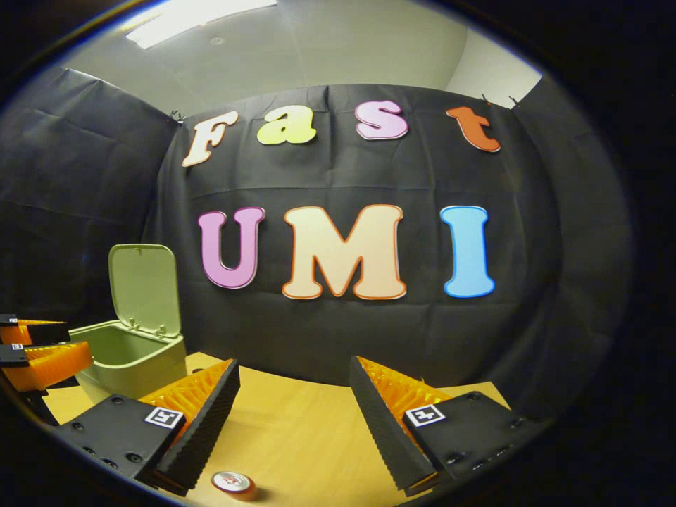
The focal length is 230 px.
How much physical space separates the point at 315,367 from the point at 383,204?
1.982ft

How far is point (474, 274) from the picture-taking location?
1.863 feet

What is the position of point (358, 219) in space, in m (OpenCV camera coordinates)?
(0.061, -0.113, 0.652)

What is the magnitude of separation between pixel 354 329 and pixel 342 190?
475 mm

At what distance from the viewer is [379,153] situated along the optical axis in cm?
68.2

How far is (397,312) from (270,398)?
0.459 meters

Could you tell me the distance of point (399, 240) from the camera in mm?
625

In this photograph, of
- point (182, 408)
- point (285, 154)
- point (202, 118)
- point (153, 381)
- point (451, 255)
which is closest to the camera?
point (182, 408)

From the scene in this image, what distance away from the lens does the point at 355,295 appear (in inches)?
24.57

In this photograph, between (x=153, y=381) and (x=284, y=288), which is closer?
(x=153, y=381)

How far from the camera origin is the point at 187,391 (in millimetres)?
78

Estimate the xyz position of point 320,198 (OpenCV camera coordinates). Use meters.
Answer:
(-0.052, -0.193, 0.677)

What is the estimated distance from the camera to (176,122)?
0.813m

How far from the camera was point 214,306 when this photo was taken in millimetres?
684

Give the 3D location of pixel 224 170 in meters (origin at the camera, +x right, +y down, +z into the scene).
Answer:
(-0.434, -0.385, 0.747)

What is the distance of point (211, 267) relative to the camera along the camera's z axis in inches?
27.12

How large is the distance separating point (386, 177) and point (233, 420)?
889 millimetres

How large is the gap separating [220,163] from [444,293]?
96.5cm

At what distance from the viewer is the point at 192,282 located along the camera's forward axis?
2.307 feet

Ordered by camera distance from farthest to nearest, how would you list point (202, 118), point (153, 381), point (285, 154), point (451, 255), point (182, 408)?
point (202, 118) > point (285, 154) > point (451, 255) > point (153, 381) > point (182, 408)

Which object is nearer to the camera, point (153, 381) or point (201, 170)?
point (153, 381)

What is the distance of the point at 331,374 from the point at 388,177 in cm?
71.9
